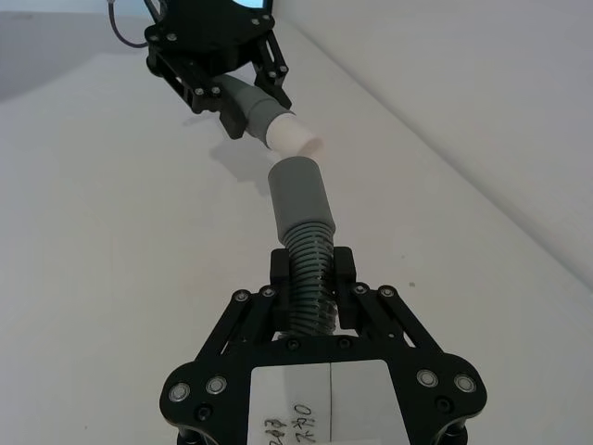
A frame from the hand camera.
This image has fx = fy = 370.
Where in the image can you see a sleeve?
column 298, row 195

